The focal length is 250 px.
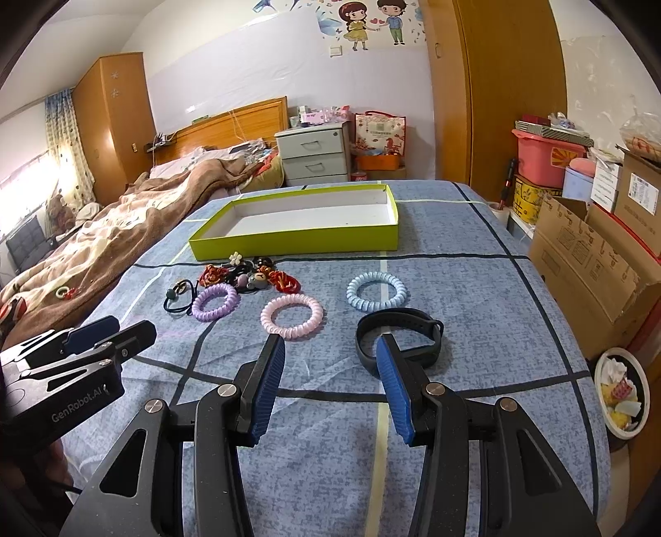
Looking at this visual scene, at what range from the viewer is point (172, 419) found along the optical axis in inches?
2.49

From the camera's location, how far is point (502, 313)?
0.183 m

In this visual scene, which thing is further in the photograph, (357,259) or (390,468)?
(357,259)

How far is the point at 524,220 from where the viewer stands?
0.829 meters

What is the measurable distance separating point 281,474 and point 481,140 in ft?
3.957

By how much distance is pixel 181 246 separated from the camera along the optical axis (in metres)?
0.377

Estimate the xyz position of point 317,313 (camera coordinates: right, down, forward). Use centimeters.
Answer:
(-1.0, 3.0, 21.2)

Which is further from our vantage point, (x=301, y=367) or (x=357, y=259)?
(x=357, y=259)

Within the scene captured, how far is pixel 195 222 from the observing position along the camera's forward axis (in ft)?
1.519

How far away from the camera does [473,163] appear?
0.904 meters

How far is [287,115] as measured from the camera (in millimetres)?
1563

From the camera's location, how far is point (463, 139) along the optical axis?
90.0cm

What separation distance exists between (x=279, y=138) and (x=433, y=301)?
1417 millimetres

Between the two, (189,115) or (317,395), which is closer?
(317,395)

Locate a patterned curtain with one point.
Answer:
(65,135)

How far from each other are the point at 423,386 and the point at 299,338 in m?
0.135

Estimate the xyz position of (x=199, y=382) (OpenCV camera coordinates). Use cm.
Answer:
(-10.2, 8.3, 17.0)

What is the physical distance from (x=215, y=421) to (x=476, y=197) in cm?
47.7
